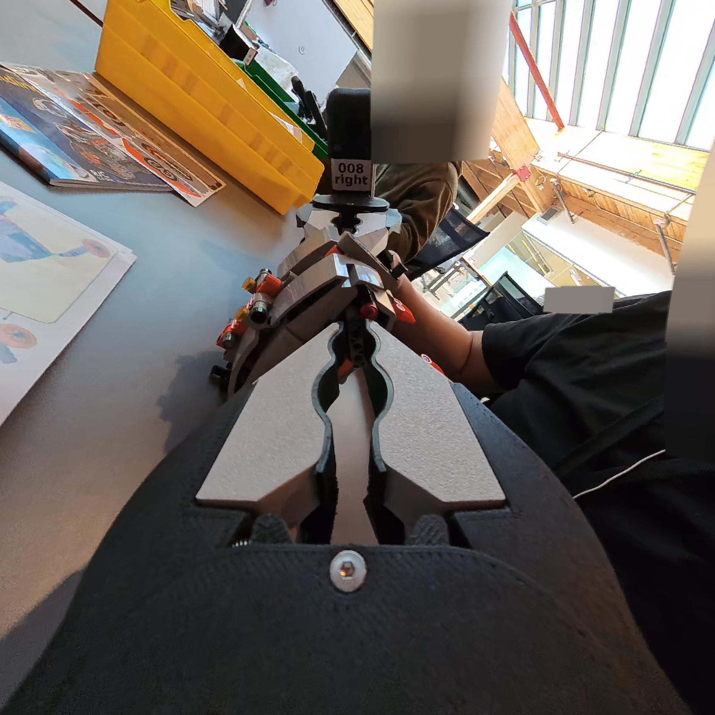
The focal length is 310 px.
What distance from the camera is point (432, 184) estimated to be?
97.2 cm

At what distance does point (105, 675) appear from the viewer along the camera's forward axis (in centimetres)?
4.1

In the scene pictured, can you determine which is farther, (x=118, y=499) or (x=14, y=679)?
(x=118, y=499)

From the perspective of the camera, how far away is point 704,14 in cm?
330.9

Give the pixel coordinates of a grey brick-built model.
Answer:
(307, 290)

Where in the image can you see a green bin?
(275, 87)

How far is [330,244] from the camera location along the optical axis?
6.68 inches

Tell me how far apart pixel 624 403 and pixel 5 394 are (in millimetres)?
424

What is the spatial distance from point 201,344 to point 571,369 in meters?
0.37

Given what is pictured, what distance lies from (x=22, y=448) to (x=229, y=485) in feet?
0.35

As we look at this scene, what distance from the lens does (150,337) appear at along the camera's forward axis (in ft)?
0.61

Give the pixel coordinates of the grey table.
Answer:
(105, 423)

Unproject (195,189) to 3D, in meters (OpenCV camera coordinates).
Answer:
(-0.179, -0.187, 0.347)

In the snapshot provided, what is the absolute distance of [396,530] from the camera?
212 millimetres

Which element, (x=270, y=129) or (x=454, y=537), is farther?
(x=270, y=129)

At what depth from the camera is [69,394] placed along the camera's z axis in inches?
5.43

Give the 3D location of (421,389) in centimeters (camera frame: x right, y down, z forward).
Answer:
(1.9, 0.9, 9.3)

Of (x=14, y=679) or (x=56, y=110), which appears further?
(x=56, y=110)

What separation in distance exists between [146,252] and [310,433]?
229 millimetres

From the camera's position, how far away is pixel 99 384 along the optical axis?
0.15 meters

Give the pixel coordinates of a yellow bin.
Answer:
(206, 87)
